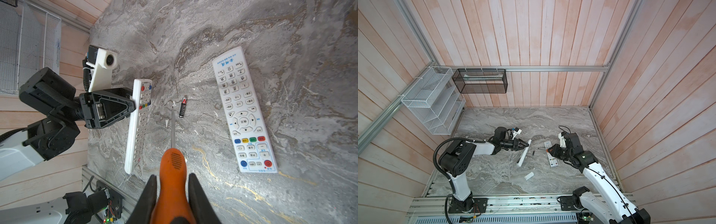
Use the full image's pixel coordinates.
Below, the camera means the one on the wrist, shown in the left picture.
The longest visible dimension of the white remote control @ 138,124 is 6 in.
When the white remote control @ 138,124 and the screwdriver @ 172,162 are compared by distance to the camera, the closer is the screwdriver.
